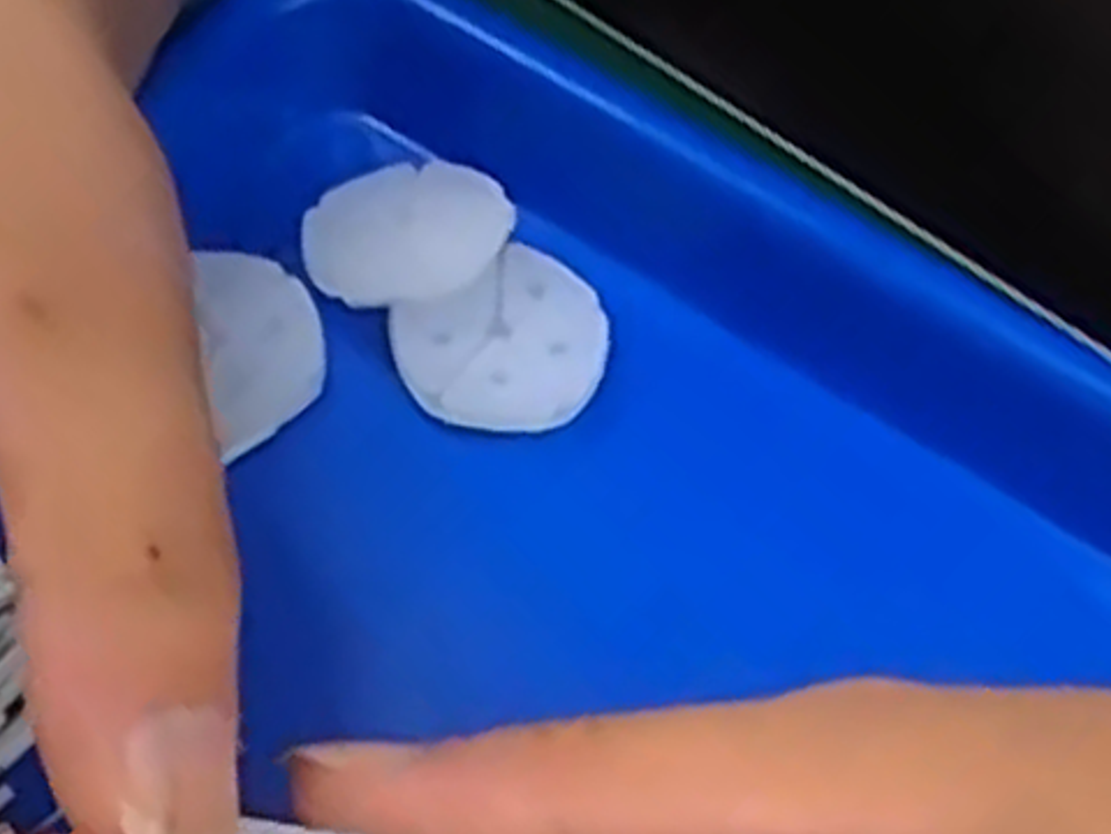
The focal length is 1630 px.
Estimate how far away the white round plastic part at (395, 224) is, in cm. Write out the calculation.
Edges: (301, 250), (515, 217)
Real span ≈ 4.0 cm
Apparent span = √((515 − 301)² + (250 − 217)²) = 217 px
Depth = focal length × real span ÷ apparent span = 1630 × 4.0 ÷ 217 = 30.0 cm
